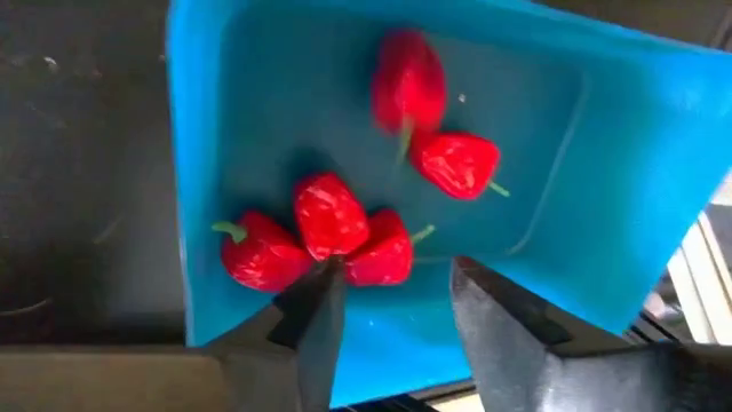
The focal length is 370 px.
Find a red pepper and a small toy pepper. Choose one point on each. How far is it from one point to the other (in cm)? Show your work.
Red pepper: at (265, 261), depth ≈ 14.2 cm
Small toy pepper: at (453, 158), depth ≈ 15.5 cm
Difference in the image plane ≈ 8.6 cm
Depth difference = 15.5 - 14.2 = 1.3 cm
Distance = √(difference in the image plane² + depth difference²) = √(8.6² + 1.3²) = 8.7 cm
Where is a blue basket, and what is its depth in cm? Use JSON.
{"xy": [598, 98], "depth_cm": 17.1}
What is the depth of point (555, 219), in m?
0.196
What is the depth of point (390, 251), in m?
0.159
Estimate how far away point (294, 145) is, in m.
0.149
